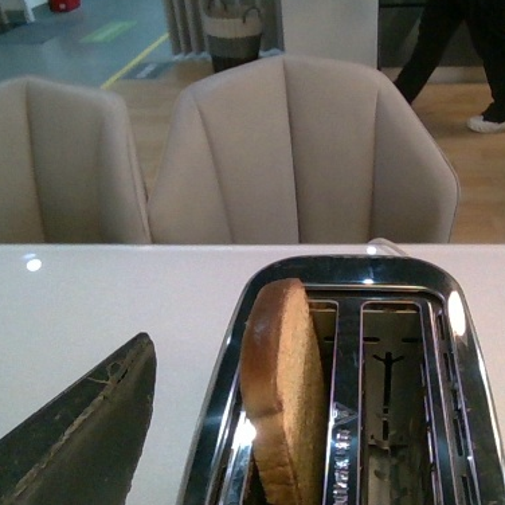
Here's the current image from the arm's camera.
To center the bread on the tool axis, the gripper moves 2.9 centimetres left and 11.5 centimetres down.
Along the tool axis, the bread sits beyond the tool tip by 9.7 centimetres.
